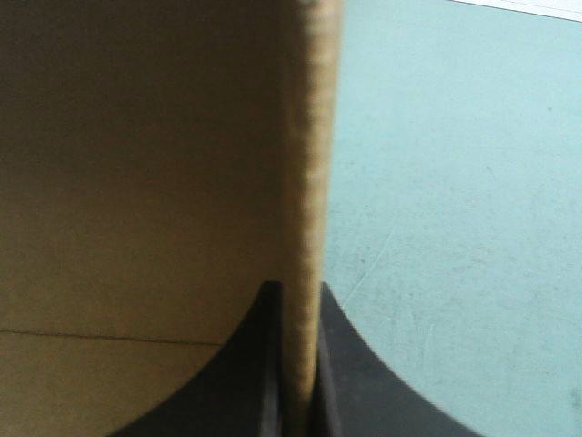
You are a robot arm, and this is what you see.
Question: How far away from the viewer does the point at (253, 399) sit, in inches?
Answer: 2.7 in

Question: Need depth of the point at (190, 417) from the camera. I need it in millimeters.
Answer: 63 mm

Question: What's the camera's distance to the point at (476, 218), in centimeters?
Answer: 27.1 cm

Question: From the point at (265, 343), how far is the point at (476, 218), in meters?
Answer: 0.218 m

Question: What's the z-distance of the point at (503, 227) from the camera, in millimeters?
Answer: 267 mm

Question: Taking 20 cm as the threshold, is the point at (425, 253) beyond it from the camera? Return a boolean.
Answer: True

